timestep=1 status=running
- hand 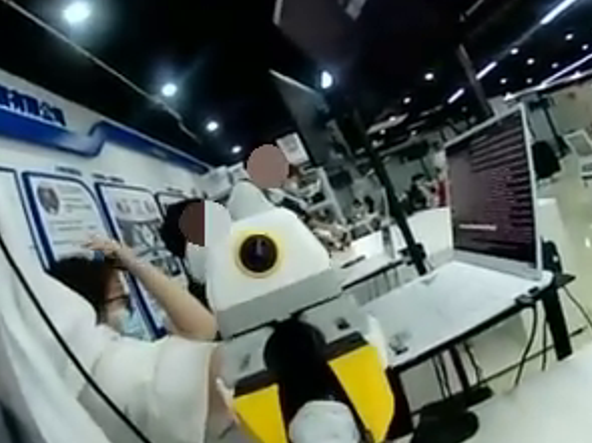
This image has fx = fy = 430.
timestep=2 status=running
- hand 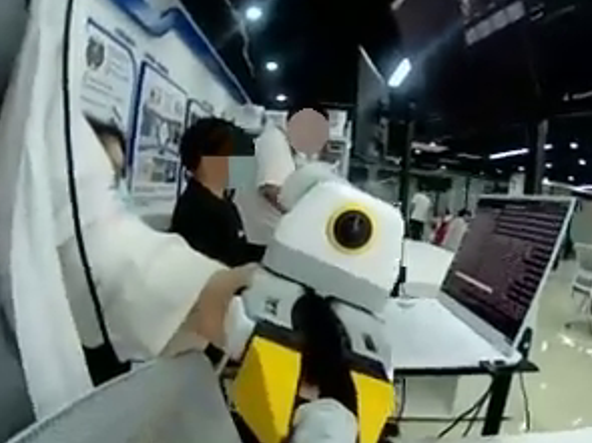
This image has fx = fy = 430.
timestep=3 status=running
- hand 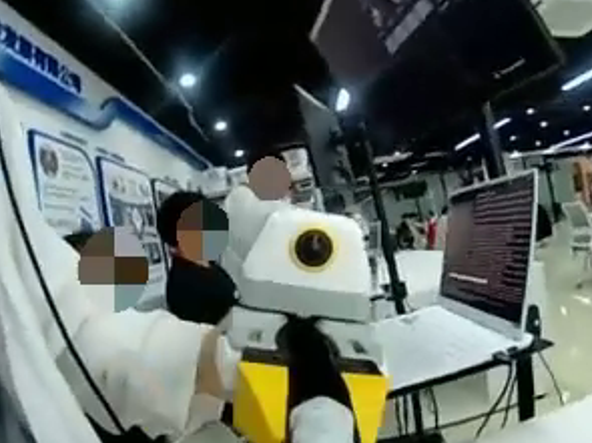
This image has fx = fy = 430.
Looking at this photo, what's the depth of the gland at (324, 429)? 0.12 m
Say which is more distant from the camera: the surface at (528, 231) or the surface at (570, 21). The surface at (570, 21)
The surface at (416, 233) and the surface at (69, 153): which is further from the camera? The surface at (416, 233)
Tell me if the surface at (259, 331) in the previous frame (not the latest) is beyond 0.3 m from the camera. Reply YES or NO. NO
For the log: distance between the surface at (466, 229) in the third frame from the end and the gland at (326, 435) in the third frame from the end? 0.72 m
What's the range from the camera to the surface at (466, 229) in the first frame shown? 0.76 m
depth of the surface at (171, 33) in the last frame 3.13 m
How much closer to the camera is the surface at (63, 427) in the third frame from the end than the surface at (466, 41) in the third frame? 0.28 m
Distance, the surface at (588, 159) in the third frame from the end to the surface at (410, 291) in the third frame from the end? 4.28 m
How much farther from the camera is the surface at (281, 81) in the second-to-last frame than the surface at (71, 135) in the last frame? 2.67 m
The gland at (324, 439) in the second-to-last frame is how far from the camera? 0.11 m
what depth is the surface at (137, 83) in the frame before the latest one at 2.58 m
